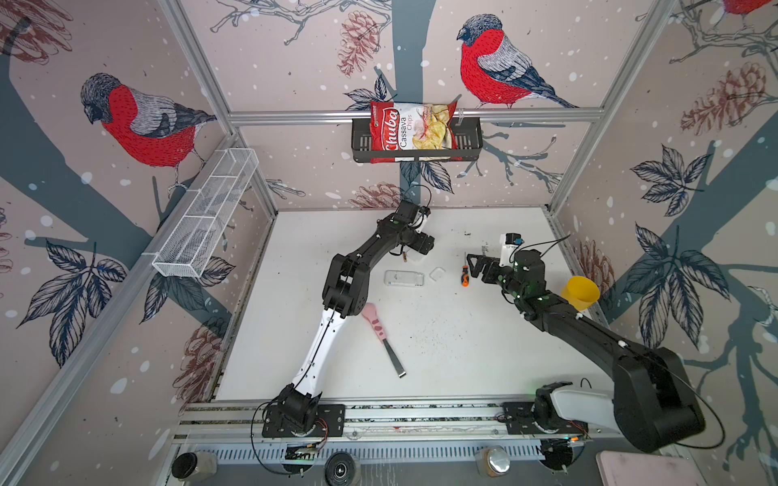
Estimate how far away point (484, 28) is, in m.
0.80
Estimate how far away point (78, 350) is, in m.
0.51
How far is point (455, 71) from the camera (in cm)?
88.0
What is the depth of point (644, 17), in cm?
76.7
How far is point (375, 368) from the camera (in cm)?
83.0
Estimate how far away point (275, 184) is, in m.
1.18
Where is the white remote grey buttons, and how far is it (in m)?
(392, 278), 1.006 m
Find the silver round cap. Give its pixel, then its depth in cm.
(492, 461), 60.3 cm
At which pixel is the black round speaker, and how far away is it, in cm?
(340, 469), 59.2 cm
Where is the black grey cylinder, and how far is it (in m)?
(188, 466), 0.610 m
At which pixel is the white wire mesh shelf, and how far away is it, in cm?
(204, 210), 80.3 cm
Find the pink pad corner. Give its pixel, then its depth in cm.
(615, 468), 66.0 cm
